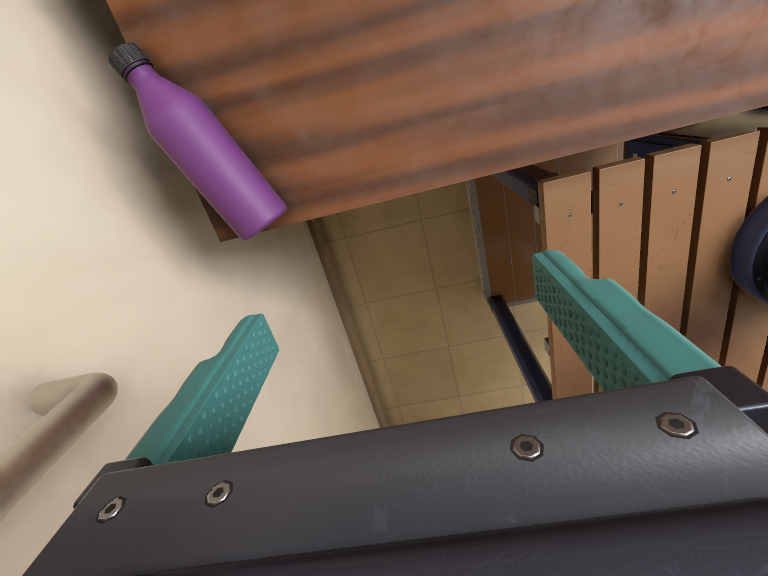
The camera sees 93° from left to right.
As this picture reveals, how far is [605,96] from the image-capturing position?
395 millimetres

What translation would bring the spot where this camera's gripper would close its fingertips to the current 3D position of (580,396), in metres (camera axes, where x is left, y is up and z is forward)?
(-0.027, -0.011, -0.092)

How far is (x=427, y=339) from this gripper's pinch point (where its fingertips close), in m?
1.51

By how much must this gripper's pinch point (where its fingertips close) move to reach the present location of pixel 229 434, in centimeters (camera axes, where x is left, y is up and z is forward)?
(5.4, -3.9, -3.6)

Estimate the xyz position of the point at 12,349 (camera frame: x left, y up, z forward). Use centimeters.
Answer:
(34.7, -5.7, 34.3)

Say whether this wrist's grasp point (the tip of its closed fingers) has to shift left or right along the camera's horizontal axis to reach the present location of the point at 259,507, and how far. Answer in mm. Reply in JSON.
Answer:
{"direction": "left", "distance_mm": 24}

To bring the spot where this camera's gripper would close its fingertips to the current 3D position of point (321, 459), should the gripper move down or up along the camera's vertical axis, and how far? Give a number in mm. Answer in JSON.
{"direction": "down", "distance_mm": 22}

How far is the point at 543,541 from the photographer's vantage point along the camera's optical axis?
0.141 feet

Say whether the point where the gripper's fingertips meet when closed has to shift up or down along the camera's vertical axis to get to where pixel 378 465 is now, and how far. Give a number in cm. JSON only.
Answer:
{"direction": "down", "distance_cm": 2.1}

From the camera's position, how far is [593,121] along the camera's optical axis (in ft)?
1.33

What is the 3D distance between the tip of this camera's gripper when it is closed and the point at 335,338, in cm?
123.4

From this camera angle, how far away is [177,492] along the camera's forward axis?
64 mm

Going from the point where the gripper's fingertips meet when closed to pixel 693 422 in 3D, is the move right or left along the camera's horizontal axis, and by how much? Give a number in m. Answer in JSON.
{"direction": "right", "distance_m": 0.038}

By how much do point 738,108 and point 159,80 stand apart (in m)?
0.62

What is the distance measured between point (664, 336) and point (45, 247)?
0.53 meters

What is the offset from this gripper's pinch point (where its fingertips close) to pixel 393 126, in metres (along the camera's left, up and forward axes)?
(-0.006, 0.189, 0.261)

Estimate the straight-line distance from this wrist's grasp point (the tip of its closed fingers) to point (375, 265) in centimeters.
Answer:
133.5

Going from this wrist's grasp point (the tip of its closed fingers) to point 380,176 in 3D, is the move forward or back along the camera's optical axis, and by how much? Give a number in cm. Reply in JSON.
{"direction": "forward", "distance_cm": 28.6}

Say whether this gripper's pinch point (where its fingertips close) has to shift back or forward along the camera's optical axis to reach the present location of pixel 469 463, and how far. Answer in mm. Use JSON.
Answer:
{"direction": "back", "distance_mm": 98}

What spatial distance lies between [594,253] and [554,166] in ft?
2.27
